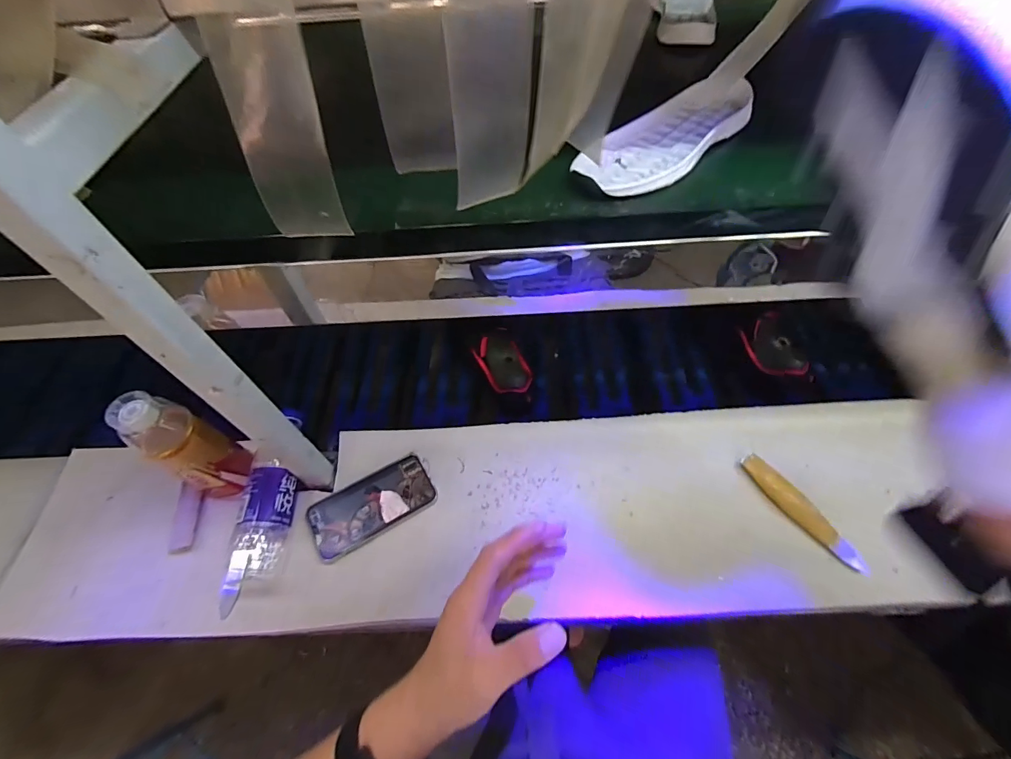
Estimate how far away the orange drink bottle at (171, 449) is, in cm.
52.4
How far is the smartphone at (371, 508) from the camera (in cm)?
57.3
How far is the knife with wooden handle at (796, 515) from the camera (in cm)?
53.2
